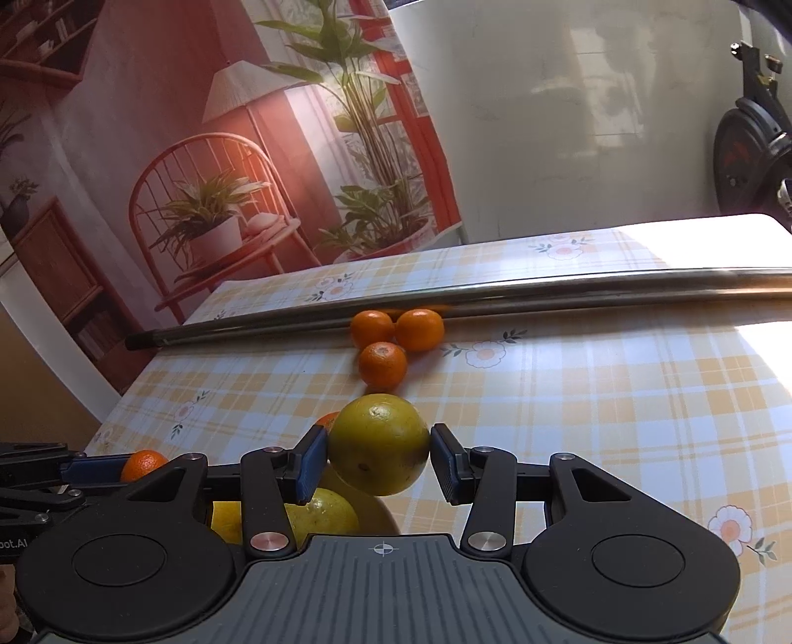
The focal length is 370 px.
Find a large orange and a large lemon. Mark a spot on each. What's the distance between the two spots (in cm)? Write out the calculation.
Large orange: at (370, 327), depth ≈ 31.4 cm
Large lemon: at (377, 441), depth ≈ 12.6 cm
Offset in the image plane ≈ 5.0 cm
Depth offset = 31.4 - 12.6 = 18.8 cm
Total distance = √(offset in the image plane² + depth offset²) = √(5.0² + 18.8²) = 19.5 cm
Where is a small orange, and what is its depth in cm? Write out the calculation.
Location: (419, 327)
Edges: (395, 330), (444, 330)
Size in pixels = 444 - 395 = 49 px
True size ≈ 4.0 cm
Distance = focal length × true size / size in pixels = 370 × 4.0 / 49 = 30.2 cm
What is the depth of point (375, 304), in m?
0.342
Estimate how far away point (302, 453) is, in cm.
10.9
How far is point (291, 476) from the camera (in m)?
0.094
